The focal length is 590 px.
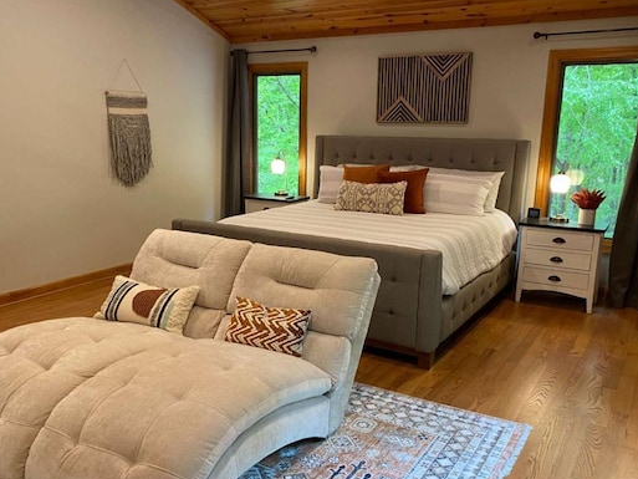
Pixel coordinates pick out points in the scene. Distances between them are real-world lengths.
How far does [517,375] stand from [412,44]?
3317 millimetres

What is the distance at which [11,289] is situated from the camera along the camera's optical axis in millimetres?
4402

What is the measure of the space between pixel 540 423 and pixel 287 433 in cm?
128

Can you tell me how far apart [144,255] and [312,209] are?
2.03 metres

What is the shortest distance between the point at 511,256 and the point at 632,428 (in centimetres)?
229

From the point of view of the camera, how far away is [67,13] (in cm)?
458

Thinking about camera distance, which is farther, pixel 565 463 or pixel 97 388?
pixel 565 463

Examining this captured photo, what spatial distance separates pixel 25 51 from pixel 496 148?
12.4ft

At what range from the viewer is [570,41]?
479cm

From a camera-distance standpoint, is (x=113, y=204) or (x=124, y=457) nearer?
(x=124, y=457)

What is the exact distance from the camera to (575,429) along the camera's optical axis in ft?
8.91

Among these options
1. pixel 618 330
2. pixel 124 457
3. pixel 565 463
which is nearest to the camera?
pixel 124 457

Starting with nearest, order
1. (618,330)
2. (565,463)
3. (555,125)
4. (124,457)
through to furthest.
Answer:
(124,457) < (565,463) < (618,330) < (555,125)

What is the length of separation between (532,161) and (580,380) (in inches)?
91.0

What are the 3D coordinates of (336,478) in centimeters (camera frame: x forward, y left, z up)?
(227, -7, -93)

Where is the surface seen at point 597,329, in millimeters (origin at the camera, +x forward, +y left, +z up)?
(4151, -1945, -627)

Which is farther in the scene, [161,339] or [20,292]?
[20,292]

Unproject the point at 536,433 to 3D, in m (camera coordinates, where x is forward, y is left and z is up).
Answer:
(2.67, -0.99, -0.88)

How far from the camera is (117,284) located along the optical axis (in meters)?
2.96

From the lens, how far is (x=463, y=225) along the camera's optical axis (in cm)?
420

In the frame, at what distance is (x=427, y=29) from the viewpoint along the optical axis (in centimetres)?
532

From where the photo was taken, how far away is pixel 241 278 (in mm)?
2816

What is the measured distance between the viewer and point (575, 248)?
448 centimetres
